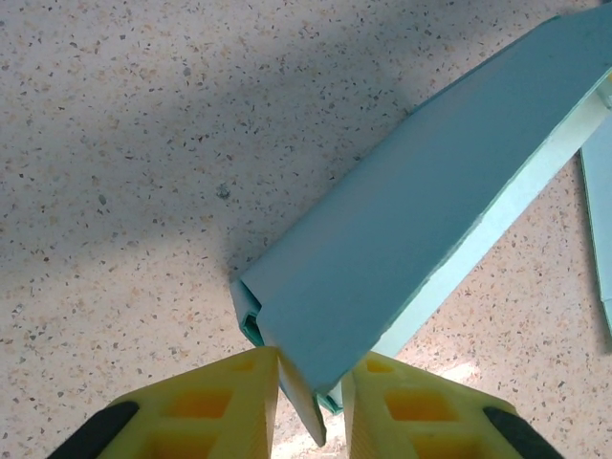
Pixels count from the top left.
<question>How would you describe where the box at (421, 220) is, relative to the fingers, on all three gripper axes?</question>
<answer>The box at (421, 220) is 2.8 centimeters right, 3.2 centimeters up and 1.8 centimeters forward.</answer>
